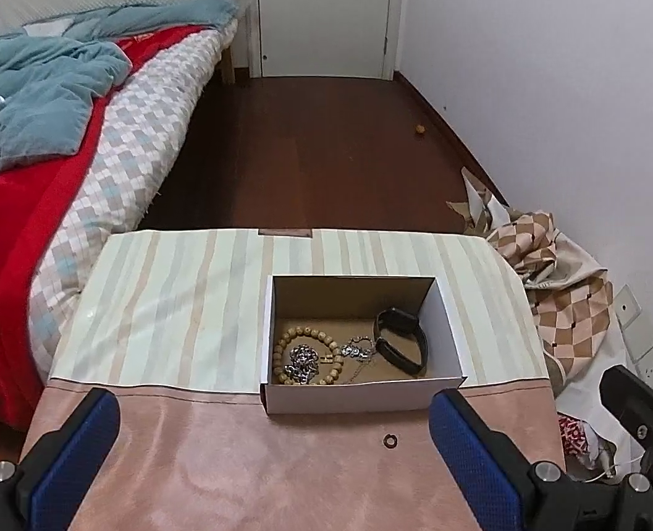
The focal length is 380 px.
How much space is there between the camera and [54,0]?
1.353 m

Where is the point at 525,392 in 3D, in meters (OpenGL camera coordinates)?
(0.231, -0.139, -0.372)

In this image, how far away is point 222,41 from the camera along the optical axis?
1.351 m

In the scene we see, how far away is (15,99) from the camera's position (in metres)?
0.551

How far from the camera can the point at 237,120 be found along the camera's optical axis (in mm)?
1698

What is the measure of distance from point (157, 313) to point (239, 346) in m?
0.106

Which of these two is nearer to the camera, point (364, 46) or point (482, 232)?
point (482, 232)

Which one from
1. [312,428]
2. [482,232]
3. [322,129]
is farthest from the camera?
[322,129]

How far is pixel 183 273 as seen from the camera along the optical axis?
1.457 feet

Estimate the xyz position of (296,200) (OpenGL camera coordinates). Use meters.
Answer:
(-0.099, 0.222, -1.283)

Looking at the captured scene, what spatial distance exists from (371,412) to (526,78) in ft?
3.937

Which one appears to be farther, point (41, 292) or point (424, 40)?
point (424, 40)

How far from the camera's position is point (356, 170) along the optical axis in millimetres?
1446

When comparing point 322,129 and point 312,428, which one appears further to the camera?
point 322,129

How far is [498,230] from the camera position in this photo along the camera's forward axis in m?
0.870

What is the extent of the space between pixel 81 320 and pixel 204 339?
160 mm

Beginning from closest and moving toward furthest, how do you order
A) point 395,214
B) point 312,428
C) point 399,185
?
point 312,428
point 395,214
point 399,185

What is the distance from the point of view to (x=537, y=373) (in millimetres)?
390

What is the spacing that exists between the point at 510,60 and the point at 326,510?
1.393 meters

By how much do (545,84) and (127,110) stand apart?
45.84 inches

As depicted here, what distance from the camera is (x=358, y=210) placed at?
1.279 meters

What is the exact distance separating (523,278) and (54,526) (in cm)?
89.5

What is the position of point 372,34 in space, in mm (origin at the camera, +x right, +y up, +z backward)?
(331, 1417, -2024)
